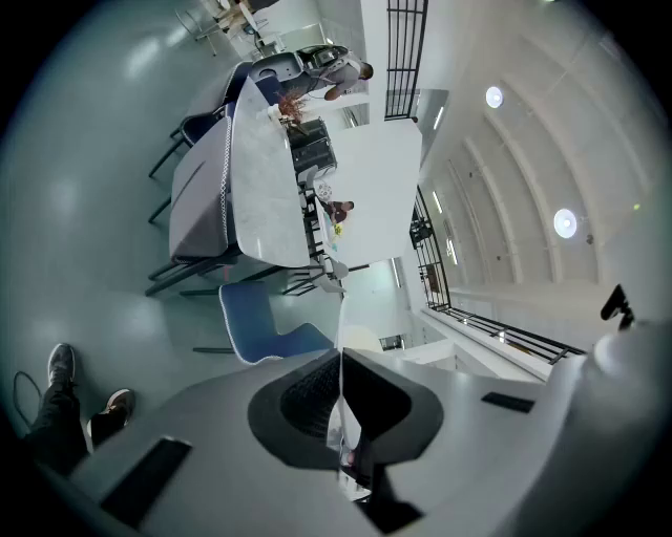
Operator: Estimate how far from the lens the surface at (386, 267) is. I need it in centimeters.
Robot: Roughly 557.7cm.
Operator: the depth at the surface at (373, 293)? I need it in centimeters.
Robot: Roughly 557.6cm.
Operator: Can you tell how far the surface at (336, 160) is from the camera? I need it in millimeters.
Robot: Roughly 3539mm.
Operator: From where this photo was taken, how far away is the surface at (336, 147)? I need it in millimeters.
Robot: Roughly 3575mm.
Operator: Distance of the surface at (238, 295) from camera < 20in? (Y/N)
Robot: N.
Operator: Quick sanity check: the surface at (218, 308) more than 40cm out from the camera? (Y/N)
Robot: Y.
